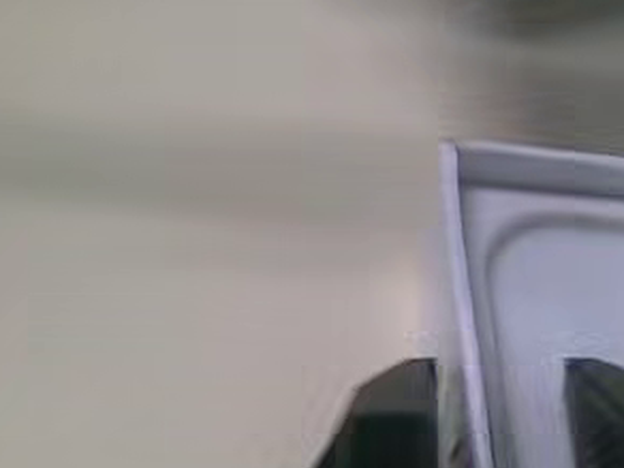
1. Could you tell me how far apart the thin wall seen at (469,291) and the spot at pixel (607,347) really are?
[a] 4.2cm
[b] 2.1cm
[b] 2.1cm
2. Could you tell me how far apart the spot at pixel (573,370) and the spot at pixel (451,176) really are?
[a] 6.1cm
[b] 3.0cm
[c] 4.3cm
[c] 4.3cm
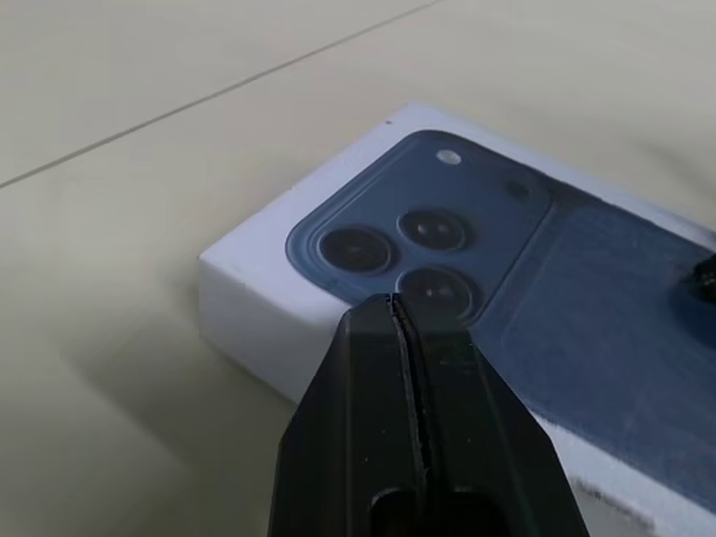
3. Could you tell me how far apart the white side wall seen at (308,325) and the spot at pixel (275,216) really are?
[a] 7.9cm
[b] 2.8cm
[c] 4.7cm
[d] 1.7cm
[b] 2.8cm
4. Could you tell me how far apart the spot at pixel (339,276) and the spot at pixel (358,26) really are?
[a] 14.5cm
[b] 22.0cm
[b] 22.0cm
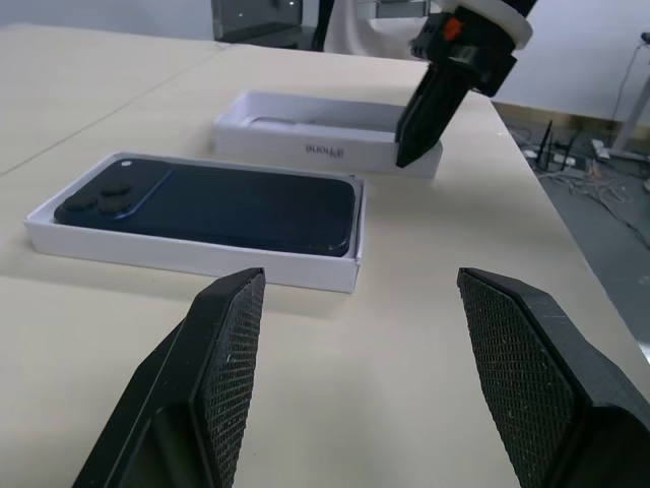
5. Could you tell me how far apart the spot at pixel (232,423) and the shallow white box seen at (203,263) really are?
[a] 55.7cm
[b] 13.8cm
[c] 6.9cm
[d] 27.7cm
[b] 13.8cm
6. Could you tell me how far apart the spot at pixel (167,362) and the spot at pixel (120,269) really are?
[a] 7.5cm
[b] 78.8cm
[c] 16.5cm
[d] 36.0cm
[c] 16.5cm
